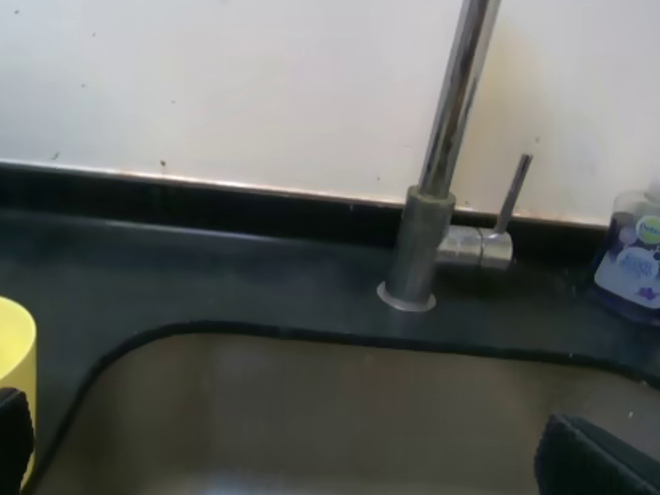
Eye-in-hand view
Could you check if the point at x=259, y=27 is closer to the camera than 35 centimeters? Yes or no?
No
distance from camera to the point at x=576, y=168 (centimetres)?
53.2
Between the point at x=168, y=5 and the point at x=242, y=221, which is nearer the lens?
point at x=168, y=5
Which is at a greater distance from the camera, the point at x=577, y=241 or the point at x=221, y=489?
point at x=577, y=241
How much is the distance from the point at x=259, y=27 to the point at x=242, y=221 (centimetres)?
17.3
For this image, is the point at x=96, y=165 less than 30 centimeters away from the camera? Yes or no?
No
